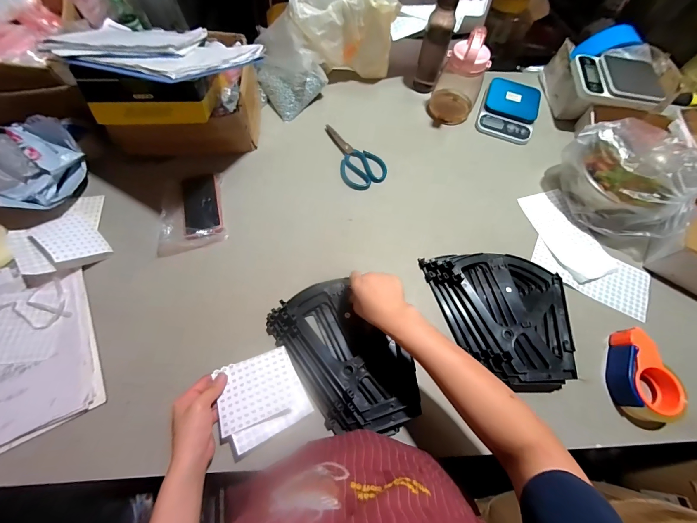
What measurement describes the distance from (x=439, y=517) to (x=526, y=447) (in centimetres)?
13.7

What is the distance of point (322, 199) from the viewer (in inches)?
26.84

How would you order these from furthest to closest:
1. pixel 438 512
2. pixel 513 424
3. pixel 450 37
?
1. pixel 450 37
2. pixel 513 424
3. pixel 438 512

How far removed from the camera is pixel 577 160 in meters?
0.660

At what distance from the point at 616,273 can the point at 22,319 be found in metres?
1.191

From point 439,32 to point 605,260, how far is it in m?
0.679

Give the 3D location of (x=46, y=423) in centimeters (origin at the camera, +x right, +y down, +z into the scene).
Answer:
(-47.5, 25.4, 46.2)

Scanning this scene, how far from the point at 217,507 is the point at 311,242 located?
20.59 inches

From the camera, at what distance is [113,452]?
465 mm

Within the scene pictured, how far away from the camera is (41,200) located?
1.929 feet

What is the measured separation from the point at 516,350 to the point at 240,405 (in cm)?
50.1

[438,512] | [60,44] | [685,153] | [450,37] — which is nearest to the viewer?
[438,512]

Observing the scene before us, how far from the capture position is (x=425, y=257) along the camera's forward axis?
2.072 ft

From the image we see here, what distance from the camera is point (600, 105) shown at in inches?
31.17

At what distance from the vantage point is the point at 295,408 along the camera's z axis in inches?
19.14

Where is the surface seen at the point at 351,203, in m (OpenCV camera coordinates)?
(0.007, -0.136, 0.685)

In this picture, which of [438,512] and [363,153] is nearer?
[438,512]

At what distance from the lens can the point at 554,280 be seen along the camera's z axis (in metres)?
0.591

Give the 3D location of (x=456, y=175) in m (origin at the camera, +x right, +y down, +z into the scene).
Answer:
(0.279, -0.224, 0.763)

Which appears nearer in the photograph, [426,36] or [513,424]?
[513,424]

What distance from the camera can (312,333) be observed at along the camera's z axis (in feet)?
1.767

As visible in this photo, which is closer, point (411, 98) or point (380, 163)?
point (380, 163)

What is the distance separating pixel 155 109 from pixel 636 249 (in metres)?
1.093
